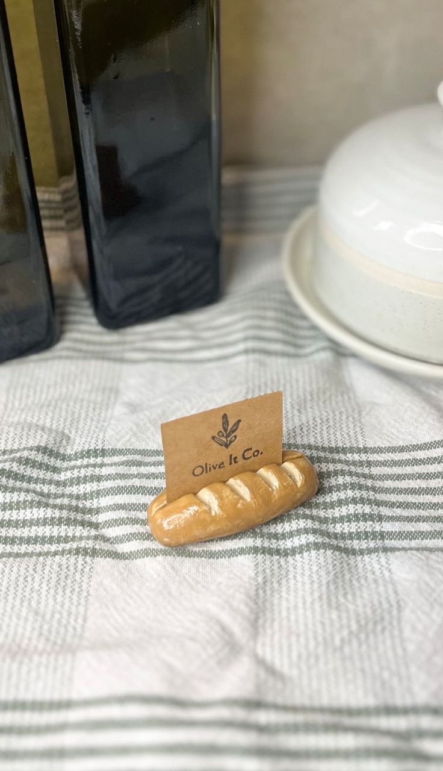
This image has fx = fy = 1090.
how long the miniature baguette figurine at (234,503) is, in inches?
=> 2.5 inches
